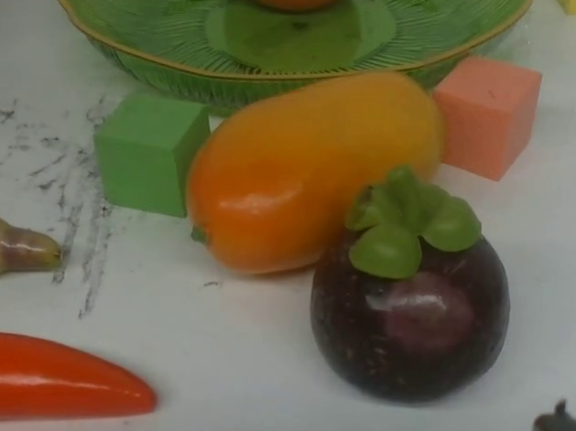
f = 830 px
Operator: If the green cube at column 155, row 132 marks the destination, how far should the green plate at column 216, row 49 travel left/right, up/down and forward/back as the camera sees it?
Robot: Left by 0.009 m, down by 0.064 m and back by 0.116 m
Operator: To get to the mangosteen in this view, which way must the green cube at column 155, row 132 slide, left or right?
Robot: Right
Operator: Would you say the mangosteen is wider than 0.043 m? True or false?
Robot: True
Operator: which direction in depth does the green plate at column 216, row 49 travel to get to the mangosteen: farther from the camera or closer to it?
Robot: Closer
